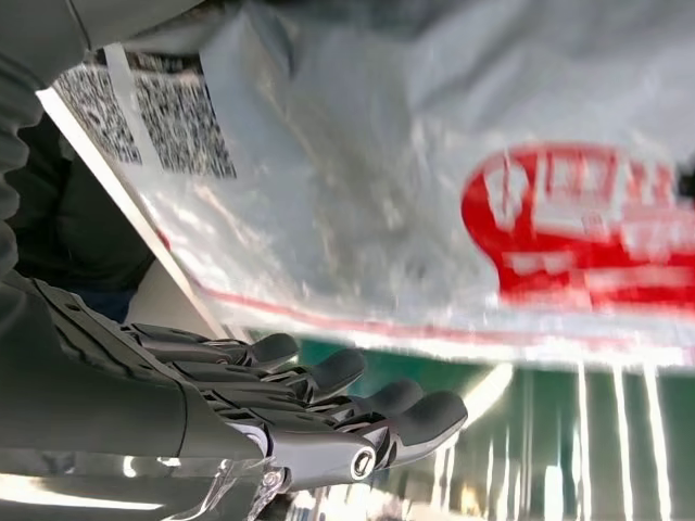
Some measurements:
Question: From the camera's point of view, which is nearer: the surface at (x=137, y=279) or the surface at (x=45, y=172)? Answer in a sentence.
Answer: Comparing the surface at (x=137, y=279) and the surface at (x=45, y=172), the smaller distance from the camera belongs to the surface at (x=45, y=172).

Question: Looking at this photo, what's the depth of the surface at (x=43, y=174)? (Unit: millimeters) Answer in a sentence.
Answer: The estimated depth of the surface at (x=43, y=174) from the camera is 692 millimetres.

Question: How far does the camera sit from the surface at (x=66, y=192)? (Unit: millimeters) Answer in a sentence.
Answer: Seen from the camera, the surface at (x=66, y=192) lies at a depth of 727 millimetres.

